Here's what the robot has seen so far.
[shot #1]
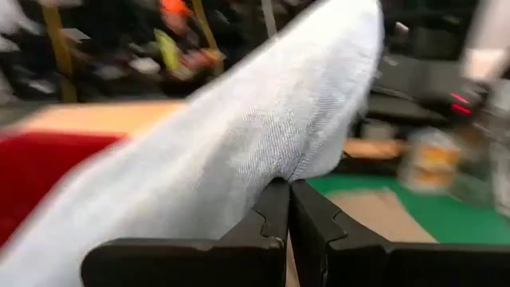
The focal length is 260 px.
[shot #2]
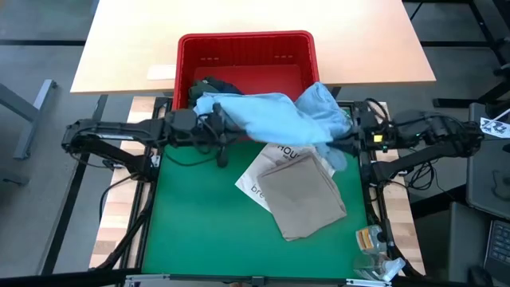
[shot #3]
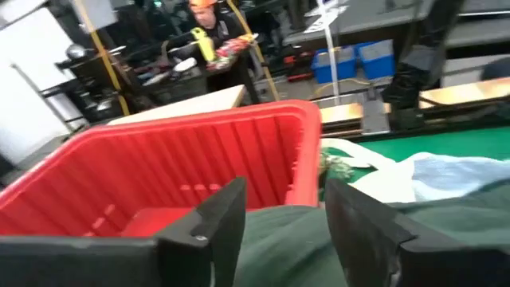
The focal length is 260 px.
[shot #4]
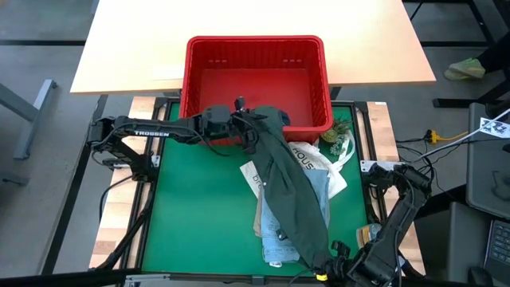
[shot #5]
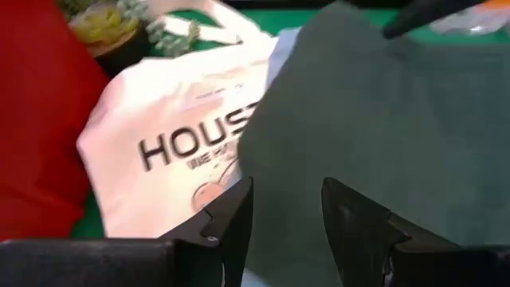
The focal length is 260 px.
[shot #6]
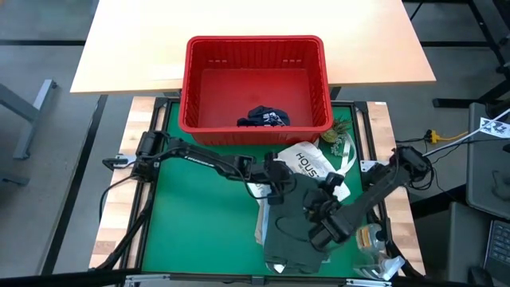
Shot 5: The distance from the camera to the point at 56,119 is 19.3 cm.
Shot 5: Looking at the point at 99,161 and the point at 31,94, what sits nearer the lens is the point at 31,94.
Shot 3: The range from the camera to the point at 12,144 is 318.6 cm.
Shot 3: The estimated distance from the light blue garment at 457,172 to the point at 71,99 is 411.8 cm.
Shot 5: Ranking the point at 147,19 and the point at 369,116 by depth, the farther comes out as the point at 147,19.
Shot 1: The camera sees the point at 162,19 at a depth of 234.9 cm.
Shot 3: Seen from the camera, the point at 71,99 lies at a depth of 336.2 cm.
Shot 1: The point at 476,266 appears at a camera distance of 3.4 cm.
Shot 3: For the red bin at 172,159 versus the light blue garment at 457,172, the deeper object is the red bin.
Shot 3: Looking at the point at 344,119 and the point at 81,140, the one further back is the point at 344,119.
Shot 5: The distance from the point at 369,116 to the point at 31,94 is 23.8 cm.
